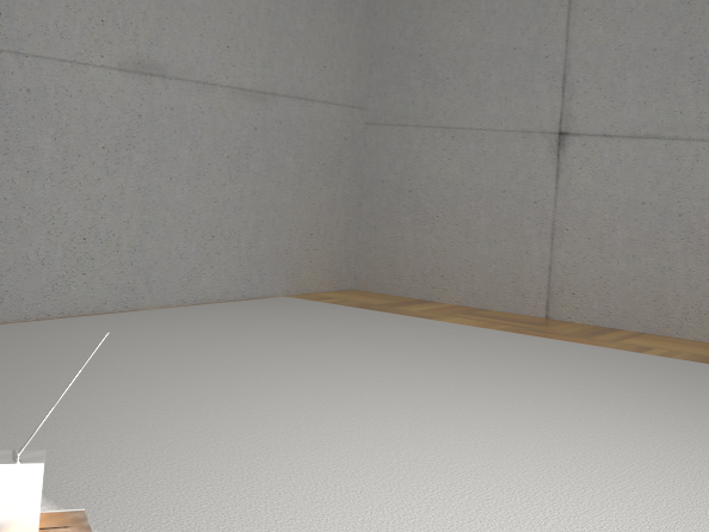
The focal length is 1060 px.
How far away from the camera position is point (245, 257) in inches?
240

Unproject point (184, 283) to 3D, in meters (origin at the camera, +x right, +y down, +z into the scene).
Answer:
(-0.89, 0.08, 5.71)

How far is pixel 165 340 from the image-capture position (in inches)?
183

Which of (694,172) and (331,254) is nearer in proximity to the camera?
(694,172)

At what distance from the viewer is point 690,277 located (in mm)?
5680

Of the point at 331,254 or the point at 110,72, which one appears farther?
the point at 331,254

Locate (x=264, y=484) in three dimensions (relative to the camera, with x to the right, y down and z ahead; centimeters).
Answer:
(-22, 54, 271)

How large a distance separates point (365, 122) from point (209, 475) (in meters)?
4.38

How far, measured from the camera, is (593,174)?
19.6 feet

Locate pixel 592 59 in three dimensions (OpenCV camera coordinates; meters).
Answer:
(1.38, -1.19, 5.95)

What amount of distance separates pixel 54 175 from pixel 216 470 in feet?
8.32

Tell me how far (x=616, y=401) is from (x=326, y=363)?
1.17 m

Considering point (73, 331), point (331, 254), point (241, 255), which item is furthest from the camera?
point (331, 254)

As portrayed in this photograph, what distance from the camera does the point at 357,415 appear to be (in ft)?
11.5

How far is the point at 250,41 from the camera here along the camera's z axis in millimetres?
5885

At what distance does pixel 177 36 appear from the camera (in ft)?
17.8

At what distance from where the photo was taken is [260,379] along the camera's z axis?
3961 mm

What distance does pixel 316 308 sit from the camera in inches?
235

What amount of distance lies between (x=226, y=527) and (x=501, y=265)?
4154mm

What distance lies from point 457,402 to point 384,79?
11.3 feet

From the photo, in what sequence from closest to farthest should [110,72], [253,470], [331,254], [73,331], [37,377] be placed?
1. [253,470]
2. [37,377]
3. [73,331]
4. [110,72]
5. [331,254]

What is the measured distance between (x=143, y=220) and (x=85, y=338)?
991mm

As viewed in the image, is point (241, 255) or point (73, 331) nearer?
point (73, 331)
